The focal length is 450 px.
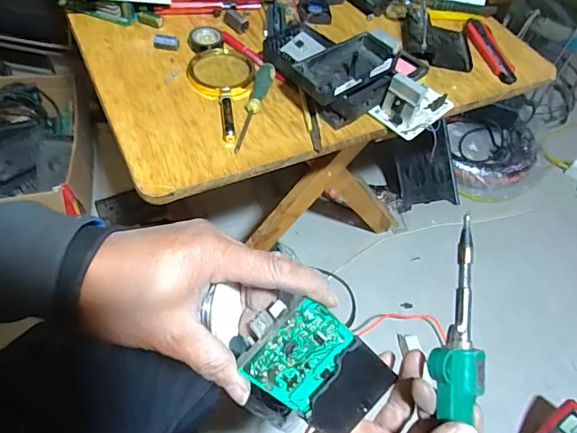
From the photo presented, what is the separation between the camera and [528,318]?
40.57 inches

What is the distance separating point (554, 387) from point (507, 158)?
628 mm

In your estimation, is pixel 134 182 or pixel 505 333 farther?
pixel 505 333

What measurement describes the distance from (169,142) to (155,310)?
32.6 cm

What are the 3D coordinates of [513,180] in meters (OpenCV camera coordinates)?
(0.615, -0.100, 1.258)

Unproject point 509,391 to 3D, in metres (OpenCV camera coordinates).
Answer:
(0.439, 0.348, 0.916)

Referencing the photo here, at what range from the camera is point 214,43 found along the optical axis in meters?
0.648

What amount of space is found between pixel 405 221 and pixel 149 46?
0.780m

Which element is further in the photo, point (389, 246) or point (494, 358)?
point (389, 246)

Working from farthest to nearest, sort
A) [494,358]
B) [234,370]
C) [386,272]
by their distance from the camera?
1. [386,272]
2. [494,358]
3. [234,370]

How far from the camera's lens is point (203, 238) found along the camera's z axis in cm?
26.7

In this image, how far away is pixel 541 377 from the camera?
0.940m

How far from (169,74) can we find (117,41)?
0.110m

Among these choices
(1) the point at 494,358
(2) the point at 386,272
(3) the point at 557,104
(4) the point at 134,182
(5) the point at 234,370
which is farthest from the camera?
(3) the point at 557,104

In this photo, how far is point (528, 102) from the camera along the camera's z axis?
1326 millimetres

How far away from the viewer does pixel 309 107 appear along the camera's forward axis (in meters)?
0.583

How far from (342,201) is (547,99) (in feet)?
2.594

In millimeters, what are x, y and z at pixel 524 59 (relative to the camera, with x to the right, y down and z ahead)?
(363, -242, 706)

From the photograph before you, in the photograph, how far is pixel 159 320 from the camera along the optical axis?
0.840ft

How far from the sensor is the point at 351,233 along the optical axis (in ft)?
3.799

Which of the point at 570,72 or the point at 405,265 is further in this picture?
the point at 570,72

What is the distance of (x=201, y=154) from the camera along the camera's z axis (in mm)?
537

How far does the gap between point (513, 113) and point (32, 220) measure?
4.383 feet
